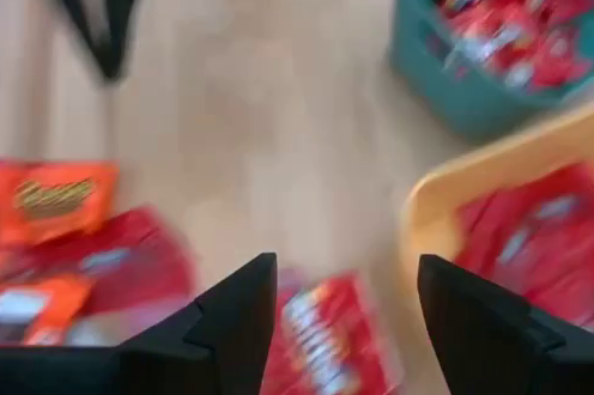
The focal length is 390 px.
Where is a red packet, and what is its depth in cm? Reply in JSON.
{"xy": [132, 256], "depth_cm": 24.3}
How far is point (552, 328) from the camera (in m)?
0.065
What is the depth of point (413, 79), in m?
0.296
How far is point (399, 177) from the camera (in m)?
0.276
